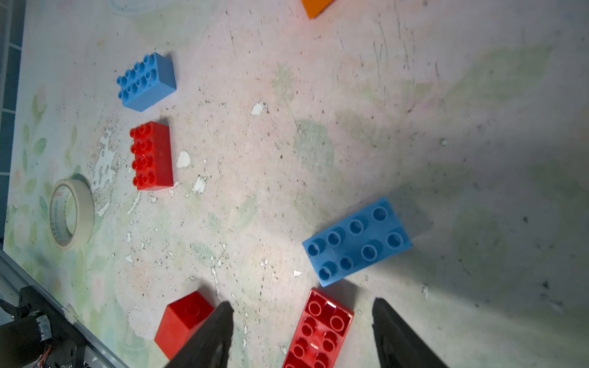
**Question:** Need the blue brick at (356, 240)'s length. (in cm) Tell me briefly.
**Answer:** 6.3 cm end to end.

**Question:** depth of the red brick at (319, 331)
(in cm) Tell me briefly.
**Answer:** About 14.1 cm from the camera.

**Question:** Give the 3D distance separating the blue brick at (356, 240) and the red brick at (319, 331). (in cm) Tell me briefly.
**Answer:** The distance is about 6.5 cm.

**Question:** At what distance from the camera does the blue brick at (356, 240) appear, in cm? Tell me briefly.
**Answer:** The depth is 13.3 cm.

